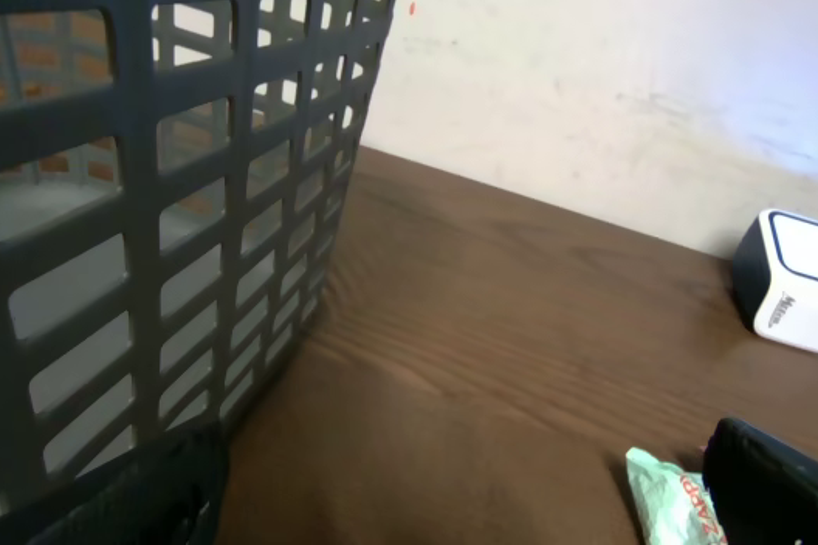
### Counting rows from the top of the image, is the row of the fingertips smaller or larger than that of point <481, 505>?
Smaller.

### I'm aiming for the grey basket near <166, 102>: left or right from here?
Left.

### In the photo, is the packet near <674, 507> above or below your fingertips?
Below.

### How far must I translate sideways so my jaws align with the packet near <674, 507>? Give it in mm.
Right 111 millimeters.

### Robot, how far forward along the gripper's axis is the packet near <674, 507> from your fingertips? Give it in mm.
Approximately 109 millimeters.

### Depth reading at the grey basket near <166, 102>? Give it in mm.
Approximately 105 millimeters.

